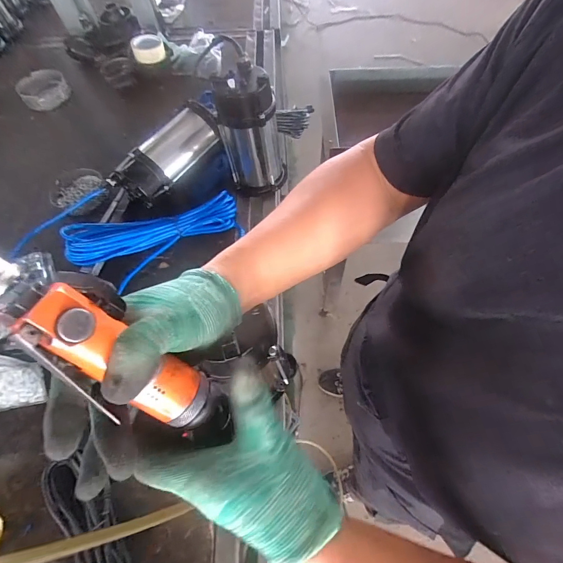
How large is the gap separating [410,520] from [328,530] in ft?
1.26

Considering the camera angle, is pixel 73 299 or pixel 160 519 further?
pixel 160 519

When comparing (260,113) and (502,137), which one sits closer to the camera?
(502,137)

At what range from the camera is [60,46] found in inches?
53.14

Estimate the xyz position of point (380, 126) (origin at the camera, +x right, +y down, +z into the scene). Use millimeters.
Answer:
(380, -596, 1269)

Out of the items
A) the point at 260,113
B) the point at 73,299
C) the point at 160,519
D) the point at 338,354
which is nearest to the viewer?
the point at 73,299

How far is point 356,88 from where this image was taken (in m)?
1.15

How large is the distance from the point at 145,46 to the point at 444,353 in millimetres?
1271

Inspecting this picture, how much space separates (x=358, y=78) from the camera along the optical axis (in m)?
1.13

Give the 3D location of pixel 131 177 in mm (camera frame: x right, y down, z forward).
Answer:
(-319, -222, 734)

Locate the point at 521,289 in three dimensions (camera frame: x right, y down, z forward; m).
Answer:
(0.138, 0.004, 0.188)

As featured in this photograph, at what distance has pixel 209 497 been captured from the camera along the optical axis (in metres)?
0.23

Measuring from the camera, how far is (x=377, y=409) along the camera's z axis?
0.41 m

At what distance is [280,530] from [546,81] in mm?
322

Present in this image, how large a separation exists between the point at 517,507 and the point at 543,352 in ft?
0.34

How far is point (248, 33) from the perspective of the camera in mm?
1240

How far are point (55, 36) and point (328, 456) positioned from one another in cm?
197.4

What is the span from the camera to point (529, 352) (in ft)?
0.61

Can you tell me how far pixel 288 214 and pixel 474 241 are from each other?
17.0 cm

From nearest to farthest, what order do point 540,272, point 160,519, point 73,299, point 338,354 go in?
point 540,272
point 73,299
point 160,519
point 338,354

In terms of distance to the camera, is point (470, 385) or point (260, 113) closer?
point (470, 385)

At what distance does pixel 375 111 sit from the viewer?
1.22 metres

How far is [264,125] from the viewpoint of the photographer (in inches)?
27.09
